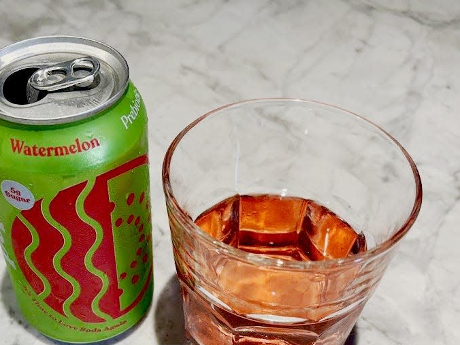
The soda can at 68,183 sits 319 mm from the camera.
The camera is separated from the point at 395,176 by 352 mm.
Going straight from the glass rim at 274,260 to the soda can at 68,183 covers 75 mm.
